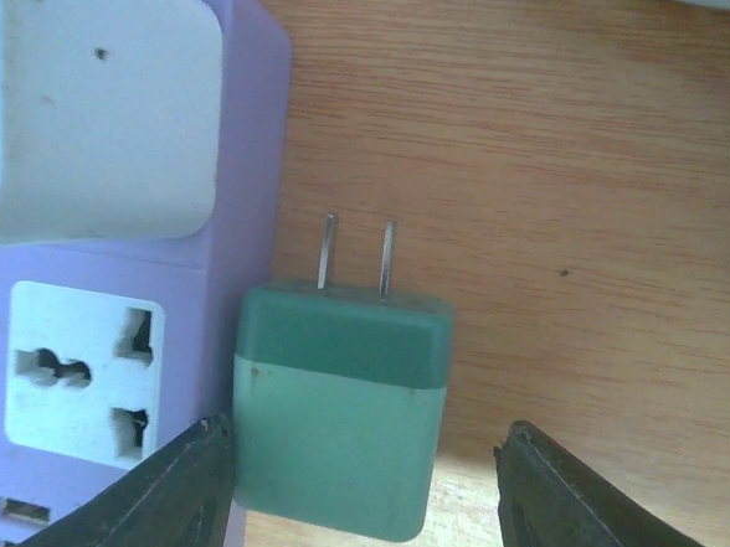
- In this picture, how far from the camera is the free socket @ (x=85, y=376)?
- 96 millimeters
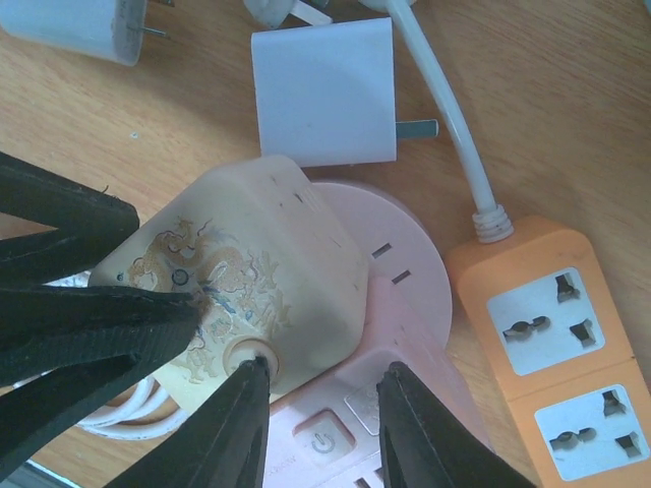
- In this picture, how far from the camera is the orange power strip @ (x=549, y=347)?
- 147 millimeters
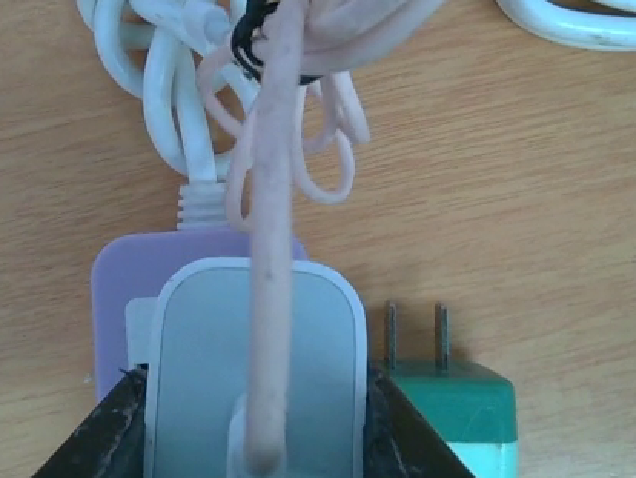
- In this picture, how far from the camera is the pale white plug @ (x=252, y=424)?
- 74 millimeters
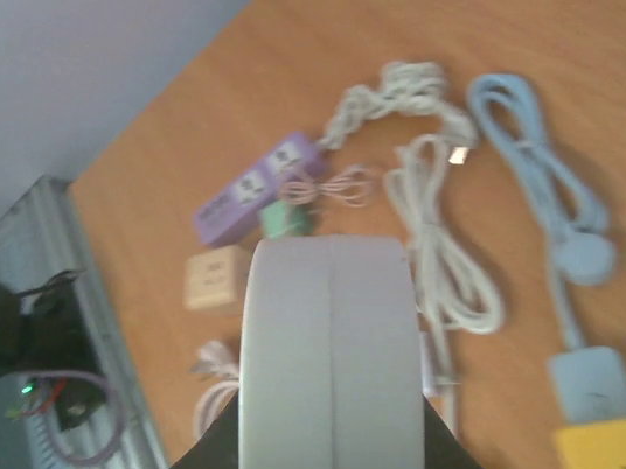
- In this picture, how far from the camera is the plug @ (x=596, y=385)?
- 296 millimeters
